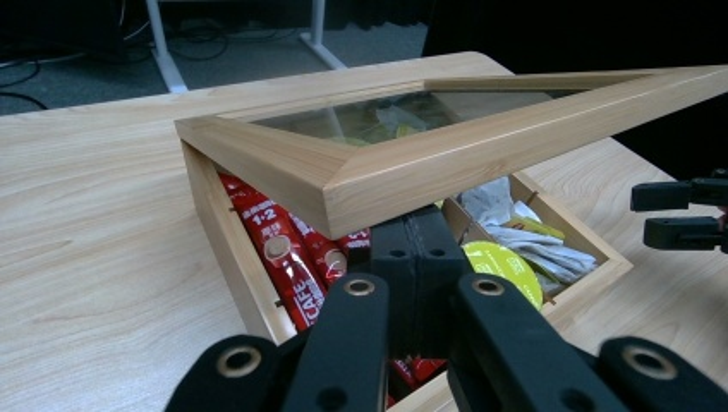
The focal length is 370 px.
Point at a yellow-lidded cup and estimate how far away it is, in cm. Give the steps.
Location: (502, 265)
Edge pixels: (465, 243), (542, 290)
Size in pixels = √((542 − 465)² + (290 − 243)²) = 90 px
Real size ≈ 4.8 cm
Distance = focal length × real size ÷ size in pixels = 370 × 4.8 ÷ 90 = 19.7 cm
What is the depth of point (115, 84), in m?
1.545
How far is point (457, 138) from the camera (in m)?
0.108
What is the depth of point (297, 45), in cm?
205.4
